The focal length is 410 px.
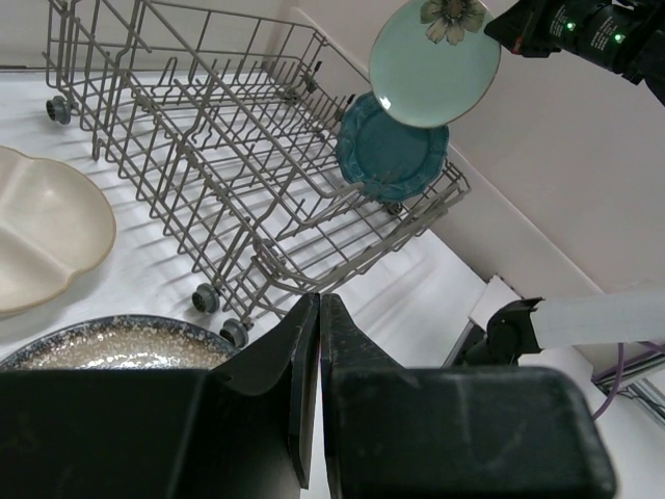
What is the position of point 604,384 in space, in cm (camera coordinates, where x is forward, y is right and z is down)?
(81.6, 54.5, 26.1)

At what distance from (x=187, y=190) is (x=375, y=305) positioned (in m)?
0.328

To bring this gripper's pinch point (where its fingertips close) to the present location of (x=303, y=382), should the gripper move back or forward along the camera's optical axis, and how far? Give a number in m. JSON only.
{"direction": "back", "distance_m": 0.051}

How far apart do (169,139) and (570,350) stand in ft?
2.815

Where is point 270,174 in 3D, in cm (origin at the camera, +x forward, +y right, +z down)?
(68.2, -10.9, -13.6)

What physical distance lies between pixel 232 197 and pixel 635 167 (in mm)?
678

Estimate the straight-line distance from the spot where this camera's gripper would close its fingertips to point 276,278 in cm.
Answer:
24.4

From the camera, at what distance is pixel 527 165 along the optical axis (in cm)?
78.0

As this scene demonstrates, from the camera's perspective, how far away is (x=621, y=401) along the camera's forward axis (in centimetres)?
82.9

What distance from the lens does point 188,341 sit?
439mm

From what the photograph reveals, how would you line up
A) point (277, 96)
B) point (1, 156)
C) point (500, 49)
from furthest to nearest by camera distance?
1. point (277, 96)
2. point (500, 49)
3. point (1, 156)

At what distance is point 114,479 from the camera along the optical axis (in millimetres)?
30

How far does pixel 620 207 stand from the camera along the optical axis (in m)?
0.724

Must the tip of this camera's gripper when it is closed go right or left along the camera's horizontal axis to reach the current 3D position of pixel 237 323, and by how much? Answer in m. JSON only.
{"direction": "left", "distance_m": 0.104}

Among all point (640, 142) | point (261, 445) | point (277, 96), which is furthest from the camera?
point (277, 96)

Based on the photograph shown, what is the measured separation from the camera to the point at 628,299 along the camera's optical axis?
0.475 metres

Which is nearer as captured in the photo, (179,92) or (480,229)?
(179,92)

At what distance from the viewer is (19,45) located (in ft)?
1.871

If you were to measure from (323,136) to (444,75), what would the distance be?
316mm

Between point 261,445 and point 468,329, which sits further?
point 468,329

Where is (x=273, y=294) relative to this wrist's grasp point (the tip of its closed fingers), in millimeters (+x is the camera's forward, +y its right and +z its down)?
(392, -76, 36)

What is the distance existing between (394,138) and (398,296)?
28.6 centimetres

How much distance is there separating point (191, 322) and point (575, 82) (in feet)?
2.377

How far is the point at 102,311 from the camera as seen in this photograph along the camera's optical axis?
418mm

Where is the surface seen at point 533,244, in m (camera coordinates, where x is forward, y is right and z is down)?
(0.822, 0.403, -0.021)

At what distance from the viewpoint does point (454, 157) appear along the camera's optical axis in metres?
0.843

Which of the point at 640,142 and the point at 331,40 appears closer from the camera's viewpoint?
the point at 640,142
